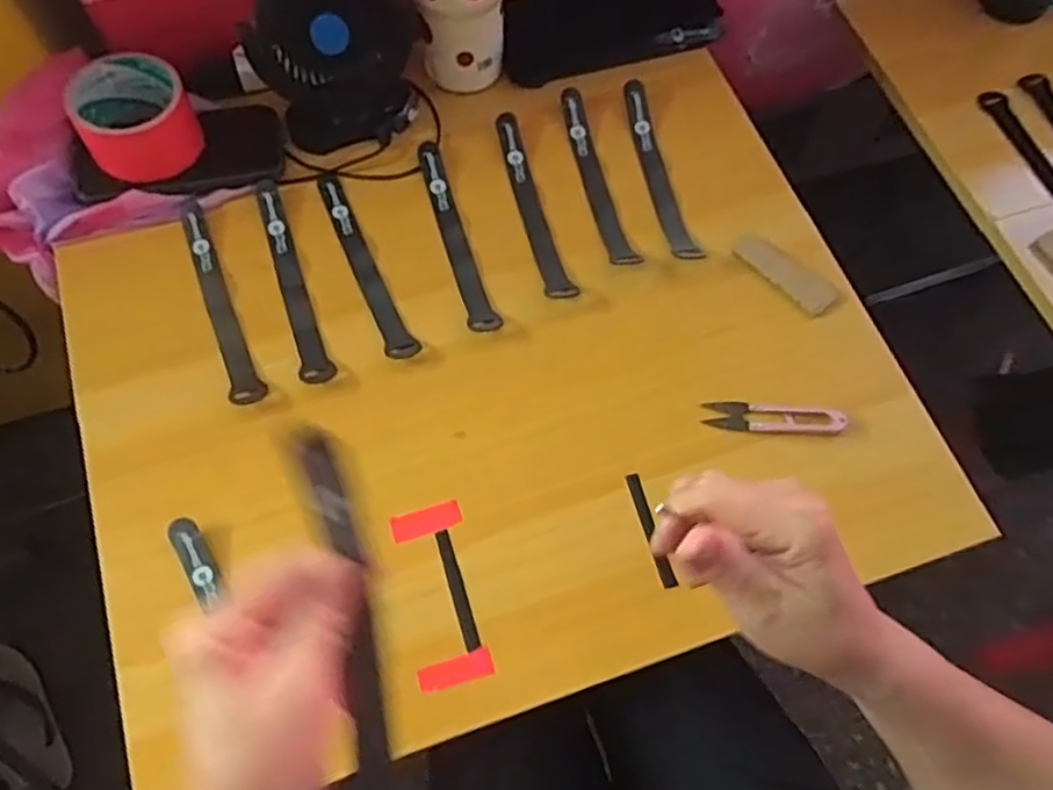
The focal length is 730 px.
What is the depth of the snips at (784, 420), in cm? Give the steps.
Endpoints: (702, 409), (848, 421)
Actual span ≈ 10.7 cm
Span in the image = √((848 − 702)² + (421 − 409)²) = 146 px
Distance from the camera = focal length × actual span ÷ span in the image = 730 × 10.7 ÷ 146 = 53.5 cm
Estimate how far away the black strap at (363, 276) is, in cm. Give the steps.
Endpoints: (320, 178), (409, 358)
Actual span ≈ 16.1 cm
Span in the image = √((409 − 320)² + (358 − 178)²) = 201 px
Distance from the camera = focal length × actual span ÷ span in the image = 730 × 16.1 ÷ 201 = 58.5 cm
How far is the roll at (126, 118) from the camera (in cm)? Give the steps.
Endpoints: (68, 118), (198, 118)
Actual span ≈ 10.3 cm
Span in the image = 198 − 68 = 130 px
Distance from the camera = focal length × actual span ÷ span in the image = 730 × 10.3 ÷ 130 = 57.8 cm
